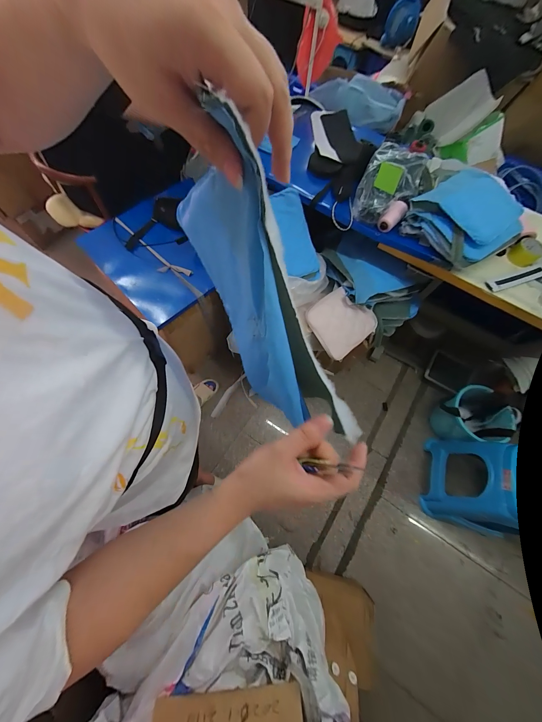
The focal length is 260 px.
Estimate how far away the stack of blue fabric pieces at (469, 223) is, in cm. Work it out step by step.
Opposite edges: (404, 233), (500, 178)
Physical size ≈ 37.1 cm
Apparent size = √((500 − 404)² + (233 − 178)²) = 111 px
Distance from the camera = focal length × physical size ÷ apparent size = 260 × 37.1 ÷ 111 = 86.9 cm
